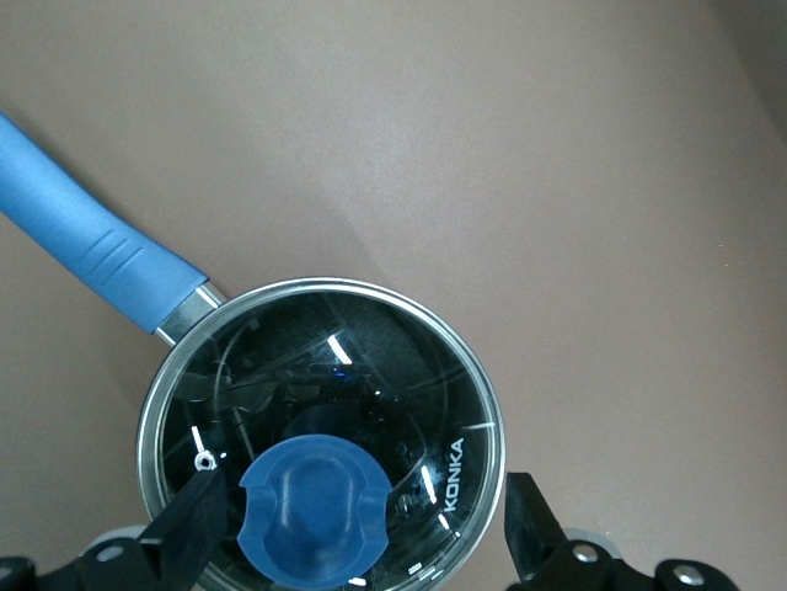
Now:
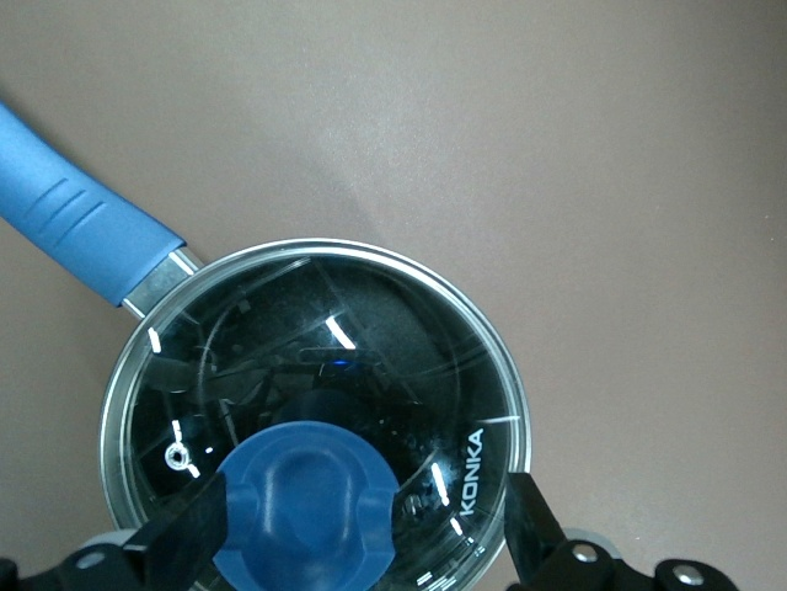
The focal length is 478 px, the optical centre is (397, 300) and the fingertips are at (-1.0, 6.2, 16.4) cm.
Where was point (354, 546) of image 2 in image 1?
[355, 536]
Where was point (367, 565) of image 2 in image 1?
[365, 552]
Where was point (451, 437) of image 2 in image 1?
[437, 445]
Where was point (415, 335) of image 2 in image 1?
[407, 352]
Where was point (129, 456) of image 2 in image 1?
[161, 462]
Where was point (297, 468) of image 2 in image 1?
[308, 472]
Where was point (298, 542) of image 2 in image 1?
[309, 532]
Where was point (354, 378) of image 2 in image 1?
[353, 389]
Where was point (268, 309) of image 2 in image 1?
[277, 329]
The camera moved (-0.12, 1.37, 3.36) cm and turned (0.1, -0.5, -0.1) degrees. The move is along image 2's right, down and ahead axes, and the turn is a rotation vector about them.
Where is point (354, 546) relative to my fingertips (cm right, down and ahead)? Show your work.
Same point in image 1: (355, 536)
Lens distortion: small
Corrected for the turn = (355, 536) rotated by (-0.1, 0.5, 0.1) degrees = (359, 537)
Shift in y = 537 - 546 = -9 px, too small to triangulate
Estimated depth ~ 14.9 cm
Right of the camera = (x - centre x) * depth / focal length = (354 - 397) * 14.9 / 478 = -1.3 cm
Down from the camera = (y - centre y) * depth / focal length = (546 - 300) * 14.9 / 478 = 7.7 cm
From the fingertips = (right, down, depth) - fingertips = (-1.3, 7.7, 14.9) - (-1.0, 6.2, 16.4) = (-0.3, 1.5, -1.5) cm
Would the fingertips close on that exact spot? maybe
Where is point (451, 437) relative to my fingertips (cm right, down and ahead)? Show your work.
Same point in image 1: (437, 445)
Lens distortion: small
Corrected for the turn = (437, 445) rotated by (-0.1, 0.5, 0.1) degrees = (441, 446)
Shift in x = 441 - 451 = -10 px
Pixels from centre = 441 - 397 = 44 px
Depth = (focal length * move right - pixels from centre * move ahead) / shift = (478 * (-0.12) - 44 * 3.36) / (-10) = (-57.36 - 147.84) / (-10) = -205.2 / (-10) = 20.5 cm
Right of the camera = (x - centre x) * depth / focal length = (451 - 397) * 20.5 / 478 = 2.3 cm
Down from the camera = (y - centre y) * depth / focal length = (437 - 300) * 20.5 / 478 = 5.9 cm
From the fingertips = (right, down, depth) - fingertips = (2.3, 5.9, 20.5) - (-1.0, 6.2, 16.4) = (3.3, -0.3, 4.1) cm
Would the fingertips close on that exact spot? no
